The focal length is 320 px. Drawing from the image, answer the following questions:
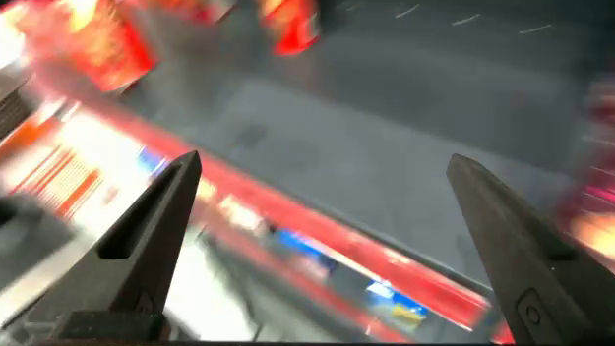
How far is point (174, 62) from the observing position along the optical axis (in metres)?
0.523

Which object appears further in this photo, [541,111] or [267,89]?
[267,89]

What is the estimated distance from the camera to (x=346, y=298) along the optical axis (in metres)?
0.670

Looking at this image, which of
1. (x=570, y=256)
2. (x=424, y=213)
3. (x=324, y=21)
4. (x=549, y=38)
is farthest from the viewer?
(x=324, y=21)

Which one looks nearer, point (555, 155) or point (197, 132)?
point (555, 155)

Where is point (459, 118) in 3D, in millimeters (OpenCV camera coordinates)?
(172, -62, 365)

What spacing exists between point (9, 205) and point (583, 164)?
77.2 cm

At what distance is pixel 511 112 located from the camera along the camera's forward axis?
356 millimetres

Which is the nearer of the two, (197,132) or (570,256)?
(570,256)

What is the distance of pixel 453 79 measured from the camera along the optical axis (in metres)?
0.399

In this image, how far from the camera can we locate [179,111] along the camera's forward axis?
45.1cm

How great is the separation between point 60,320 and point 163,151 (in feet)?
1.322

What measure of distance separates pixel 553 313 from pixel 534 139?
32.4 cm

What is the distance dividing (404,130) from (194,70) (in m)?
0.337

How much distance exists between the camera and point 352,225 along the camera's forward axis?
0.320 metres

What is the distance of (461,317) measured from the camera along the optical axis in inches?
11.08

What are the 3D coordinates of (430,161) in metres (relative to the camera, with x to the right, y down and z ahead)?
(0.130, -0.012, 0.341)

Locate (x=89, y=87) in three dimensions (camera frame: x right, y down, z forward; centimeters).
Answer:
(-37.1, -14.5, 53.6)

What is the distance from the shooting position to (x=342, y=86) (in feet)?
1.411

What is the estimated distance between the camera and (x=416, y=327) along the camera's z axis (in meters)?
0.616

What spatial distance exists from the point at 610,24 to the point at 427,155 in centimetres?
30.0

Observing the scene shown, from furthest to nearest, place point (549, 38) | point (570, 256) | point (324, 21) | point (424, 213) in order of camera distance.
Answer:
point (324, 21)
point (549, 38)
point (424, 213)
point (570, 256)

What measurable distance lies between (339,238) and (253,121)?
19.4cm
